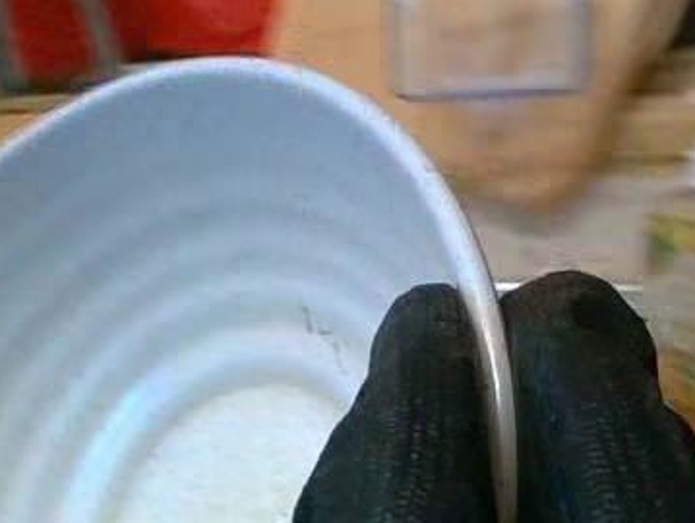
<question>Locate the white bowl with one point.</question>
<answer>column 134, row 417</answer>
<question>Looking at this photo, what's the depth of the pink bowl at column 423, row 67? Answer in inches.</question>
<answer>no pink bowl visible</answer>
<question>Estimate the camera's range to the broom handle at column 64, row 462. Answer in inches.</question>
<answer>no broom handle in view</answer>
